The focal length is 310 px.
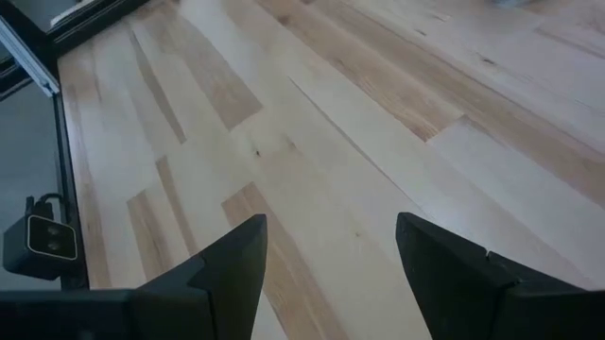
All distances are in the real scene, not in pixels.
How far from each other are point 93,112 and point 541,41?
0.537m

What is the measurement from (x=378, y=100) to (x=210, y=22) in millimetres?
311

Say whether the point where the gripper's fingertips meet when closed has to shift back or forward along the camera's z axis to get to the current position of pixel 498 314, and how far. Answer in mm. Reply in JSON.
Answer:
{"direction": "back", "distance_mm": 51}

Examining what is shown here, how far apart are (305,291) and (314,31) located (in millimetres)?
304

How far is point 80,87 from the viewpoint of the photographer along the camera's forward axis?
0.474 meters

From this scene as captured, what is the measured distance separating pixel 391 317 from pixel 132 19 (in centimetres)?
61.9

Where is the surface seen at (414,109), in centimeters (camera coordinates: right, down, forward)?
(10.2, -5.8, 28.4)

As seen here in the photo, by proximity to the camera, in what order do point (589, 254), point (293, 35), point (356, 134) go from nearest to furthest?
point (589, 254) < point (356, 134) < point (293, 35)

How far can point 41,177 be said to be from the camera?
0.384 metres

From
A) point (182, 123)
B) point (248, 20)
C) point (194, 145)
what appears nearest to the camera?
point (194, 145)

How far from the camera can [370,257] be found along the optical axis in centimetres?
22.9

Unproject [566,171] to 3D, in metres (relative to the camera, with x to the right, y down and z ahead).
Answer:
(0.191, 0.000, 0.221)

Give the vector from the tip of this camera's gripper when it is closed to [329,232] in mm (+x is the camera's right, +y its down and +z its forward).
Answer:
(10, 31, 138)

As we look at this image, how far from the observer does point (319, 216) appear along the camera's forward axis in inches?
10.11

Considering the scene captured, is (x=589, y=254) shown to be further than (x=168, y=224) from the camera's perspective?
No

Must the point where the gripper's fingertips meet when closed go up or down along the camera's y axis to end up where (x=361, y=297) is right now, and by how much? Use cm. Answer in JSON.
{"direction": "down", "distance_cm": 7.1}

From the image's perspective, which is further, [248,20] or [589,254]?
[248,20]

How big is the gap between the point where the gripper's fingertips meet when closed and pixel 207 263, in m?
0.052

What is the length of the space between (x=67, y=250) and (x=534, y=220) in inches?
15.38

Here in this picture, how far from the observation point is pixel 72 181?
1.198ft

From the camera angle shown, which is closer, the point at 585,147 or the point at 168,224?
the point at 585,147

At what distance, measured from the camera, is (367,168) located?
26.7 centimetres

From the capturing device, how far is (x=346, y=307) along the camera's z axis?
217 millimetres

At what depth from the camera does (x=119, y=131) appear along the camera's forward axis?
1.277ft

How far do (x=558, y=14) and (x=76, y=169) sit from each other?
1.806ft

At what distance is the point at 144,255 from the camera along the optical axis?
0.933 ft

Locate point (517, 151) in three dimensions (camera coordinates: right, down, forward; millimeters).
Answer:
(167, -16, 238)
